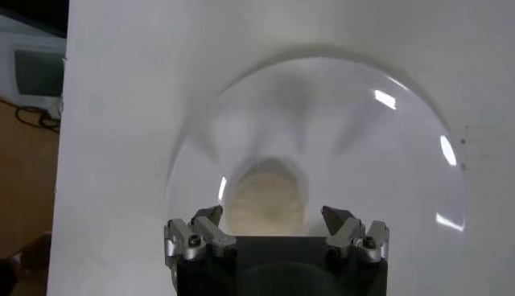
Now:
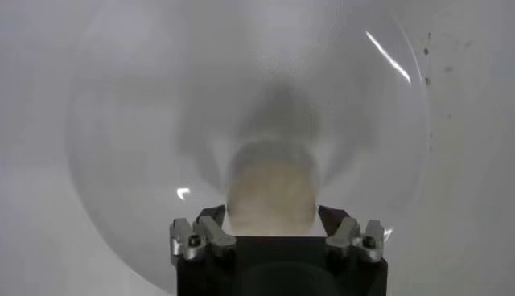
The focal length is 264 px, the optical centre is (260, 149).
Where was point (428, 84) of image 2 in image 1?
[464, 168]
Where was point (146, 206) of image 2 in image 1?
hidden
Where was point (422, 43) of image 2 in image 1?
[460, 134]
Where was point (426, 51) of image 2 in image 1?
[462, 141]
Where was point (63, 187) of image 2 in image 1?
[155, 253]
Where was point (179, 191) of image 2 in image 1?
hidden
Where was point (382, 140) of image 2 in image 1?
[422, 219]
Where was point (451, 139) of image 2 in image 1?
[484, 217]
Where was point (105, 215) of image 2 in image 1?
hidden
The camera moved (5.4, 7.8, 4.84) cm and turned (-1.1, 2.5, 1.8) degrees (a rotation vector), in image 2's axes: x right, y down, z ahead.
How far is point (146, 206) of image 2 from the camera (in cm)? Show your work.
In image 1: hidden, so can't triangulate
Depth by eye ≈ 24.0 cm
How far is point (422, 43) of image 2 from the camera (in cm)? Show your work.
In image 1: (460, 134)
Lens distortion: small
With the camera's turn undone = (460, 134) rotated by (1.1, -2.5, -1.8) degrees = (442, 124)
Disparity in y = 124 − 43 = 81 px
Pixels from centre = 124 − 149 = -25 px
Depth = (focal length × move down − pixels from centre × move ahead) ÷ disparity = (264 × 7.8 − (-25) × 4.84) ÷ 81 = (2059.2 − (-121)) ÷ 81 = 2180.2 ÷ 81 = 26.9 cm
